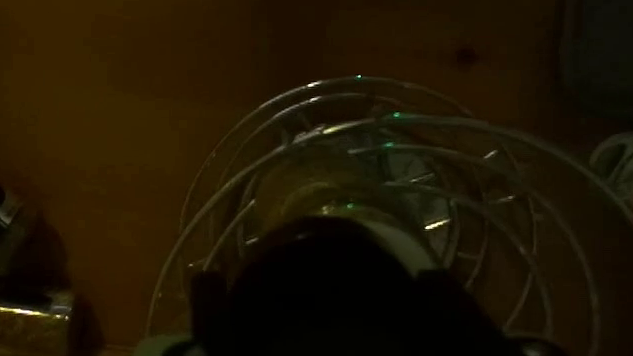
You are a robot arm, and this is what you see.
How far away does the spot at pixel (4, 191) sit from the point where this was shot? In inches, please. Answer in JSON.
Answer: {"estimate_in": 14.8}
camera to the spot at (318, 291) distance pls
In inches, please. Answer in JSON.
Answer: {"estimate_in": 6.8}
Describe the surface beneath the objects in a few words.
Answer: Brown, wood-like surface, dimly lit
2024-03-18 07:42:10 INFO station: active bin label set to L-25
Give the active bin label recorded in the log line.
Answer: L-25
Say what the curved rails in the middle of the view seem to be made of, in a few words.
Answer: Shiny metal wire, it seems
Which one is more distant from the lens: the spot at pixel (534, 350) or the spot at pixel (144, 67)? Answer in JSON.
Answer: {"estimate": "spot at pixel (144, 67)"}
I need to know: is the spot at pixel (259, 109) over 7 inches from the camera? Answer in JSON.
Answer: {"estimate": true}
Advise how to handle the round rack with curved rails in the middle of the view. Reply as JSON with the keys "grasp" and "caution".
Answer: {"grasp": "close gently on one of the outer curved rails", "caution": "move slowly in the dim light and avoid snagging the other rails"}
